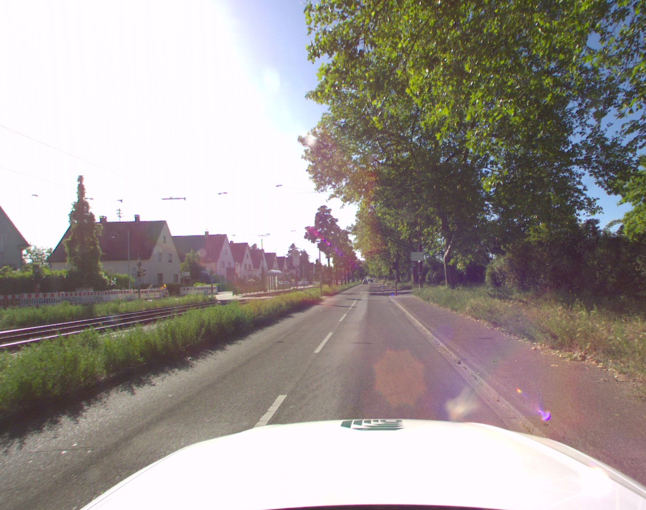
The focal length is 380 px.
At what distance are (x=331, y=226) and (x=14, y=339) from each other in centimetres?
3879

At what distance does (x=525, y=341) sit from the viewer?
24.3 feet

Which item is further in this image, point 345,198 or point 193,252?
point 193,252

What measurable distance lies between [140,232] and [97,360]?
186 ft

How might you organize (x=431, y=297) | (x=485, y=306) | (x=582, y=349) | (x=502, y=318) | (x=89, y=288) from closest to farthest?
(x=582, y=349) < (x=502, y=318) < (x=485, y=306) < (x=431, y=297) < (x=89, y=288)

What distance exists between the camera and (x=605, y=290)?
47.2 ft

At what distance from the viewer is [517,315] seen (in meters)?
8.40

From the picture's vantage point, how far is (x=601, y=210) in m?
18.3

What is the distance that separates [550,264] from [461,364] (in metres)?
17.8

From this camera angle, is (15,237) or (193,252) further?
(193,252)

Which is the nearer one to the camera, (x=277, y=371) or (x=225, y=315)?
(x=277, y=371)

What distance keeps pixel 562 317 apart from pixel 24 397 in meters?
8.82

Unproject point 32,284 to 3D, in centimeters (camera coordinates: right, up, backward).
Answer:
(-2050, -217, -2952)

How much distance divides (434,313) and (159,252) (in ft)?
172

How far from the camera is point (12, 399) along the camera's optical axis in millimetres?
4707

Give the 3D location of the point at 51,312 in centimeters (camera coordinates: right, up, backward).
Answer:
(-1123, -246, -1713)

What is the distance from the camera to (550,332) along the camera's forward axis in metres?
6.70

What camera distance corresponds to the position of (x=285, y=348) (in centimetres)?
861

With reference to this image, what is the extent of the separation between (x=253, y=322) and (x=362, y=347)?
18.8 ft

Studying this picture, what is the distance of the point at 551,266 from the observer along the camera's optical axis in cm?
1945

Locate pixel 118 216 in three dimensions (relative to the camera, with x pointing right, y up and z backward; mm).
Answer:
(-30176, 5528, -61047)

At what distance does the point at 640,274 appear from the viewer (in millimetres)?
12475

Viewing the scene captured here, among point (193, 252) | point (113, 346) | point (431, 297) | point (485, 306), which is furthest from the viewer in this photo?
point (193, 252)
